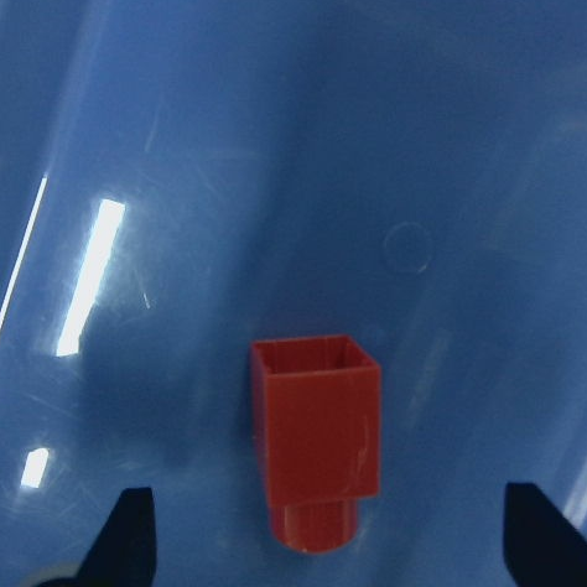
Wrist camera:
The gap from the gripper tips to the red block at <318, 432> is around 2.2cm.
